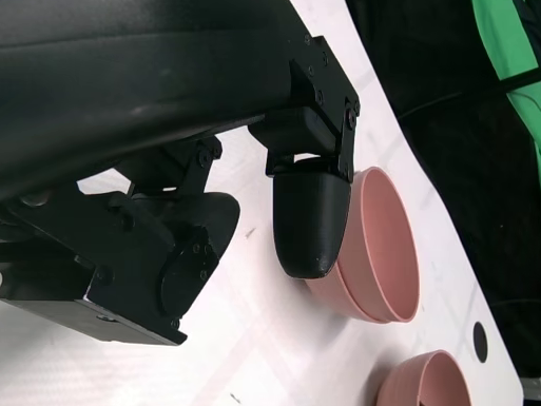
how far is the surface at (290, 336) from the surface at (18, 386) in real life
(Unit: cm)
about 17.8 cm

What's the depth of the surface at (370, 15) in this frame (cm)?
about 88.6 cm

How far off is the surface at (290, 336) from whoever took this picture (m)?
about 0.310 m

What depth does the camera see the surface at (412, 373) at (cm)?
about 33.1 cm

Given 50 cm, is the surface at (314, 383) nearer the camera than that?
yes

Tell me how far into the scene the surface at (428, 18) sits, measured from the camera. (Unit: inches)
about 31.2 in

